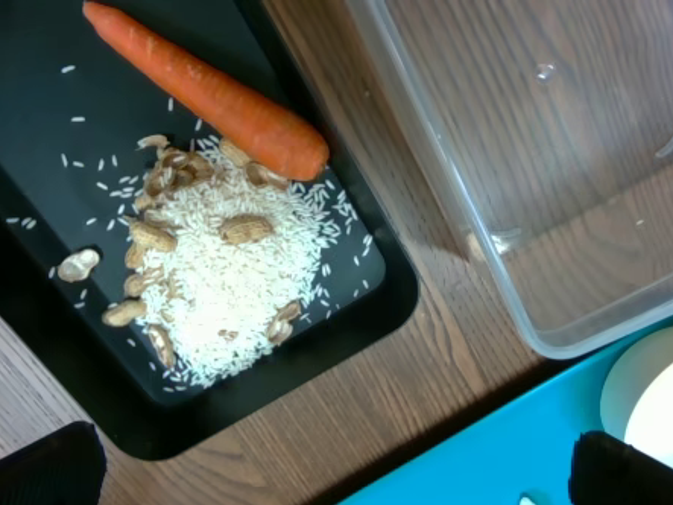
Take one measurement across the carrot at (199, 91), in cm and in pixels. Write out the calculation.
Real size: about 2.2 cm
Opposite edges: (189, 108), (214, 69)
Apparent size = sqrt((214 - 189)^2 + (108 - 69)^2) = 46 px
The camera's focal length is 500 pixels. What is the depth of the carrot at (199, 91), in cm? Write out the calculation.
Distance = focal length * real size / apparent size = 500 * 2.2 / 46 = 23.9 cm
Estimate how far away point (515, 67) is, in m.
0.266
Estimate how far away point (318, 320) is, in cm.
29.5
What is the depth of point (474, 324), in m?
0.309
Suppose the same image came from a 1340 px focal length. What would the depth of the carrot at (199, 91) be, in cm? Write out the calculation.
Distance = focal length * real size / apparent size = 1340 * 2.2 / 46 = 64.1 cm
